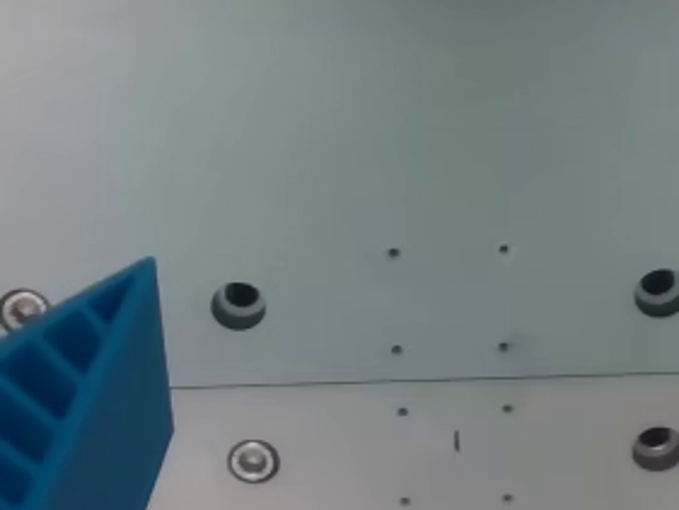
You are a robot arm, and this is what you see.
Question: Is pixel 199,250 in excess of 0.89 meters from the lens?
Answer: no

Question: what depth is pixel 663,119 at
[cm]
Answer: Around 45.2 centimeters.

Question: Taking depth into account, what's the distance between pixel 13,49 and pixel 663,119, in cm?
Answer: My estimate is 20.2 centimeters.

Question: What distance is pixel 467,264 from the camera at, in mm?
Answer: Close to 477 millimeters.

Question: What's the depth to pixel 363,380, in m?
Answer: Around 0.498 meters.

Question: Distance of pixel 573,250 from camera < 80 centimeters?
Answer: yes

